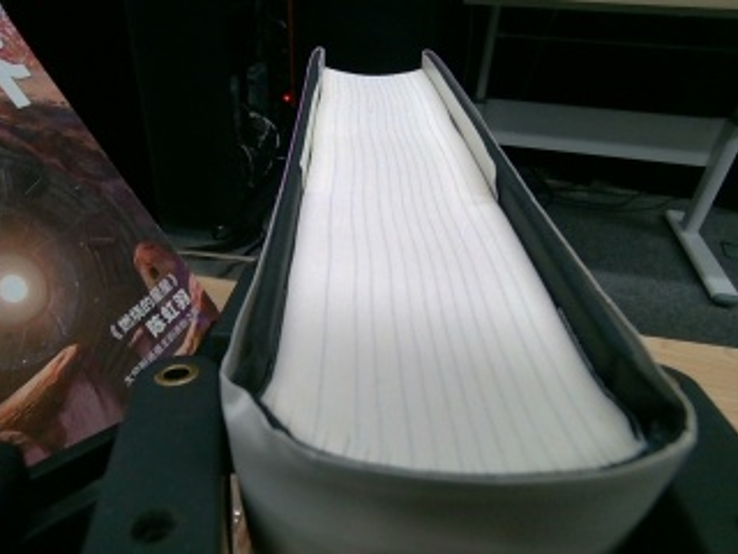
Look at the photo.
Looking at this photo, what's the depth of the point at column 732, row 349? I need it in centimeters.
I'd say 36.8 cm.
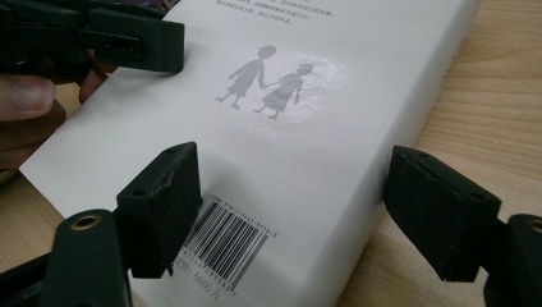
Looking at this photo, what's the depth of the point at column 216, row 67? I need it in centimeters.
I'd say 14.2 cm.
